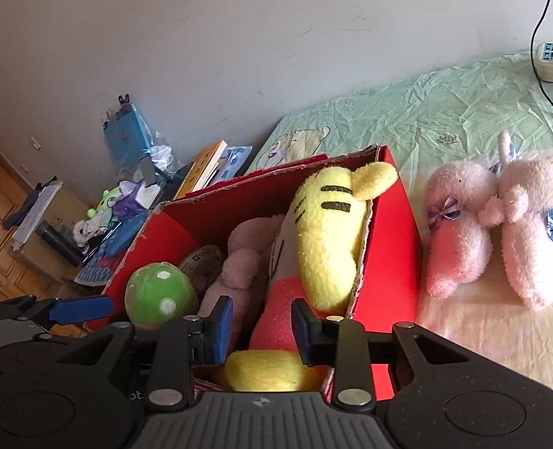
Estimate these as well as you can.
Question: Identify whichever of the mauve plush at (240, 264) and the spot at pixel (281, 41) lies farther from the camera. Return JSON.
Answer: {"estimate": "spot at pixel (281, 41)"}

Question: Identify whichever of the red cardboard box at (395, 238) and the green mushroom plush at (158, 294) lies farther from the camera. Return JSON.
Answer: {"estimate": "green mushroom plush"}

Question: Identify whichever of the yellow tiger plush at (326, 246) and the spot at pixel (179, 229) lies farther from the camera. Return JSON.
Answer: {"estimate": "spot at pixel (179, 229)"}

Question: Identify whichever of the pink plush at (519, 240) and the spot at pixel (506, 282) lies farther from the camera. Return JSON.
Answer: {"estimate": "spot at pixel (506, 282)"}

Question: Identify whichever of the spot at pixel (466, 150) and the spot at pixel (384, 73) lies farther from the camera. Return JSON.
Answer: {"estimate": "spot at pixel (384, 73)"}

Question: Identify whichever of the spot at pixel (86, 11) and the spot at pixel (232, 441) lies farther from the camera. Return JSON.
Answer: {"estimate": "spot at pixel (86, 11)"}

Question: Length of the straight line joining the green mushroom plush at (158, 294) and the yellow tiger plush at (326, 246) (centimeters)? Return JSON.
Answer: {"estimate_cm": 18.4}

Question: Measure how far the mauve plush at (240, 264) and the red cardboard box at (395, 238) are from each other. I need it in centimeters. Return JSON.
Answer: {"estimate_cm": 11.5}

